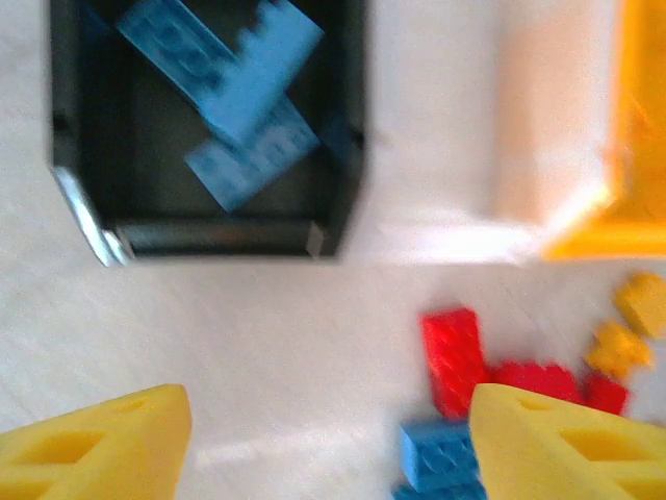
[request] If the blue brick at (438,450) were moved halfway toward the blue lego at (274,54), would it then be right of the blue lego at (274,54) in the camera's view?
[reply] Yes
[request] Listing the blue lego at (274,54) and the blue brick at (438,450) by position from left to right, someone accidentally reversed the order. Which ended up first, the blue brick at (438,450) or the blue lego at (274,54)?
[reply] The blue brick
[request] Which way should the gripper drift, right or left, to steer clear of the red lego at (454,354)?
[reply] Left
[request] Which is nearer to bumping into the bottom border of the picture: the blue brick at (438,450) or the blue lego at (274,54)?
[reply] The blue brick
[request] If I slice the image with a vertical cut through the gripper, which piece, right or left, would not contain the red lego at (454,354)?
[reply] Left
